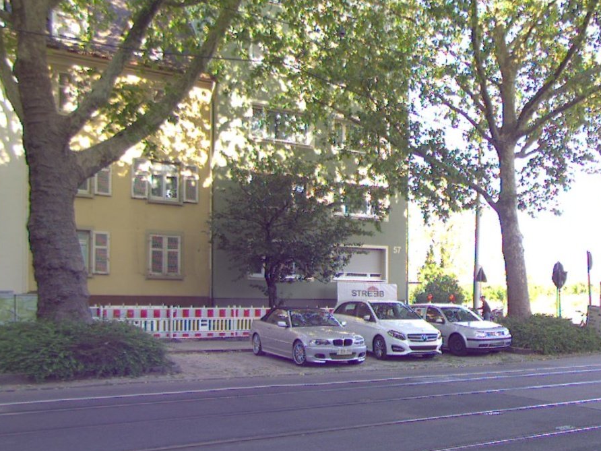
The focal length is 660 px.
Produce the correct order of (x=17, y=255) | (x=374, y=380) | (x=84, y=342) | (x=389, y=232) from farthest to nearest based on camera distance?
1. (x=389, y=232)
2. (x=17, y=255)
3. (x=84, y=342)
4. (x=374, y=380)

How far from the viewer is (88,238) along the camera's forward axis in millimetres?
26579

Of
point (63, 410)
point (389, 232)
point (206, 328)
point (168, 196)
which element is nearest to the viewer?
point (63, 410)

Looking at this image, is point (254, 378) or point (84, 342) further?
point (84, 342)

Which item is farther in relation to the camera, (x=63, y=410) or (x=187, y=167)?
(x=187, y=167)

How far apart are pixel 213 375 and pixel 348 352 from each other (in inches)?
154

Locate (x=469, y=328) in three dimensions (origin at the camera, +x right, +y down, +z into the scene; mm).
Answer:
(4790, 2786, 18191)

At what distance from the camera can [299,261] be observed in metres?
26.4

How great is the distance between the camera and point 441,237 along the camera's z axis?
7188 centimetres

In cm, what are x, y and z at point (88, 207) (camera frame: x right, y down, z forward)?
(-801, -57, 2675)

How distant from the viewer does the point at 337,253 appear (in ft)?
87.5

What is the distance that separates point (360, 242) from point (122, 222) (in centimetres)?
1079

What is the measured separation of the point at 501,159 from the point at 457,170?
11.8 feet

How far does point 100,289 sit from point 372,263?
12472 millimetres

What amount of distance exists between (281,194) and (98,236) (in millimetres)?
7494

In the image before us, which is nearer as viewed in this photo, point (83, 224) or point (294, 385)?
point (294, 385)

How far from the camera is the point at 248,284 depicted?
2886 cm

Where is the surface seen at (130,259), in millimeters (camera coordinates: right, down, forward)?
(-6647, 1331, 27239)

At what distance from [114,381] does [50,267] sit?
3.81 m

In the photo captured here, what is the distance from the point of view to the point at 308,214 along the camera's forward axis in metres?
28.3

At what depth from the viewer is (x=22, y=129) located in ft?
49.3

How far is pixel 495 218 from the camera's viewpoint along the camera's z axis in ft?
74.0

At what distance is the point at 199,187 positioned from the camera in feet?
94.5
